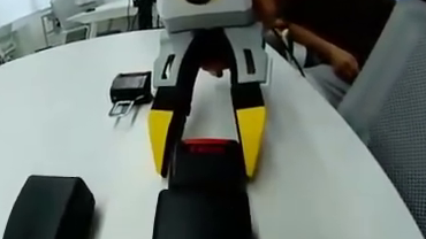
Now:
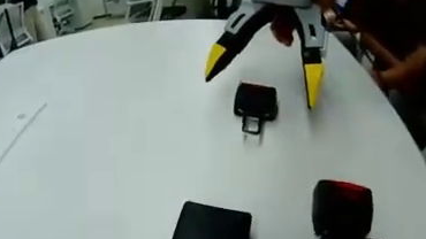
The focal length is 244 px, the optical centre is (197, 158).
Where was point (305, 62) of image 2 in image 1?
moved
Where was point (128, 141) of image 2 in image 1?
[19, 144]
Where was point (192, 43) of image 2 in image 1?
[100, 54]
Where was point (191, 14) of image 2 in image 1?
hidden
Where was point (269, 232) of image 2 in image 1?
[126, 206]
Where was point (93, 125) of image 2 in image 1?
out of view
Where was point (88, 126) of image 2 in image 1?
out of view
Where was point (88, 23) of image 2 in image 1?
hidden
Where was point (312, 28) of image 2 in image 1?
moved
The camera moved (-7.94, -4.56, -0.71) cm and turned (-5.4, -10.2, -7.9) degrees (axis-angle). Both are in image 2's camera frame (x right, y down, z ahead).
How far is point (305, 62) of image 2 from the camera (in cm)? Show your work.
Same point in image 1: it moved, so can't triangulate
Estimated depth ≈ 23.4 cm
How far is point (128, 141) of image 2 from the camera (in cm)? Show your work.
Same point in image 1: (19, 144)
Lens distortion: too large to triangulate
Estimated depth ≈ 26.1 cm
